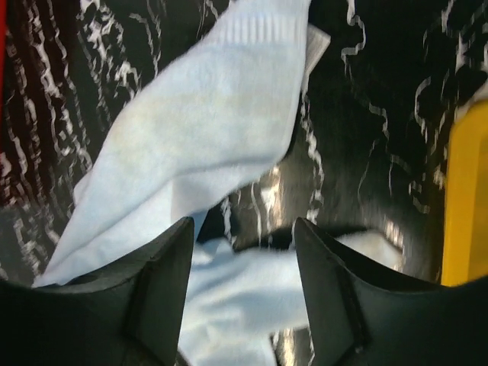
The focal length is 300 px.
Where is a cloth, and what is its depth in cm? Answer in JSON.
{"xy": [209, 126], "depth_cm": 25.8}
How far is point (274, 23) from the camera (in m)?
0.221
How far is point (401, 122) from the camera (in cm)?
21.1
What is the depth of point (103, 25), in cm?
30.6
